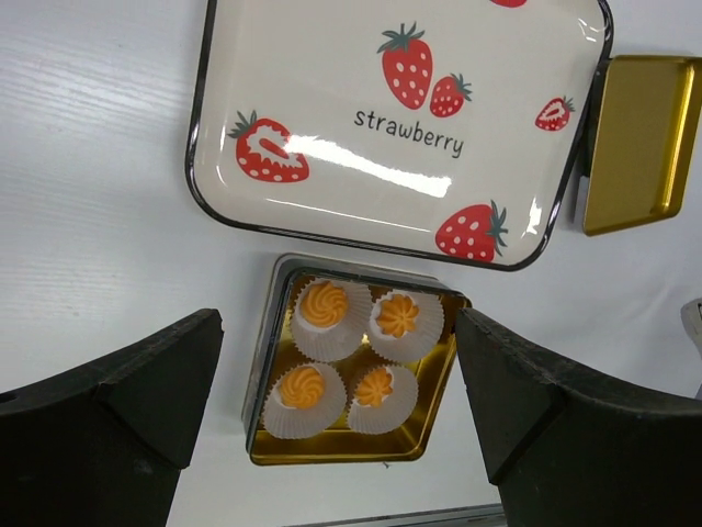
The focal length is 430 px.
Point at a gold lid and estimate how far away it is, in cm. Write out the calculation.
Position in the image: (642, 145)
Edge pixels: (632, 226), (655, 56)
Size in the image = √((655 − 632)² + (226 − 56)²) = 172 px
Physical size ≈ 17.8 cm
Depth = focal length × physical size ÷ size in the image = 430 × 17.8 ÷ 172 = 44.5 cm
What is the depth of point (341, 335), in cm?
38.5
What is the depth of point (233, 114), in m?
0.314
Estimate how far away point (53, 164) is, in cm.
28.4
